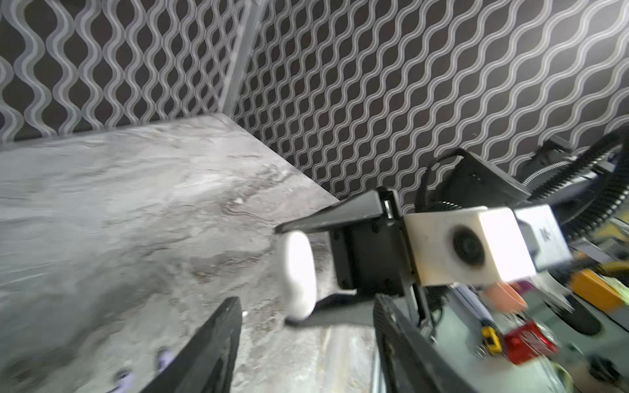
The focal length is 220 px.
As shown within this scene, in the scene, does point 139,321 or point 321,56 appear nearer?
point 139,321

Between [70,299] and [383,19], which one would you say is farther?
[383,19]

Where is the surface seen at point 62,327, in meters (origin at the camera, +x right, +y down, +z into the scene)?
(-0.284, 0.155, 0.253)

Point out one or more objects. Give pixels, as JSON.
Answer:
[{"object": "lavender earbuds", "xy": [165, 358]}]

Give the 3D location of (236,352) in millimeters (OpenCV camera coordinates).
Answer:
(-29, 62, 86)

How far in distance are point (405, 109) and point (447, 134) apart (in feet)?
0.439

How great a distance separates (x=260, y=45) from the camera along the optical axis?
747 millimetres

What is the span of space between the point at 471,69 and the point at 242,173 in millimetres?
643

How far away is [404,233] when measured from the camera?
174 mm

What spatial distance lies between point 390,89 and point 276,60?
0.385 m

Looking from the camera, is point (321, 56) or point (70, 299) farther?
point (321, 56)

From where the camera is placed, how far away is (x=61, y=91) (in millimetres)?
418

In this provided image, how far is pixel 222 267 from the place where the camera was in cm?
39.5

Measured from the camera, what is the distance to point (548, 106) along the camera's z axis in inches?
20.50

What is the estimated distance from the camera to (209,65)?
0.694 meters

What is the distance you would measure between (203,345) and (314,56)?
752 millimetres

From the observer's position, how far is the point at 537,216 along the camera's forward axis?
0.108 meters

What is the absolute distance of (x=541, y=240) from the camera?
105 millimetres
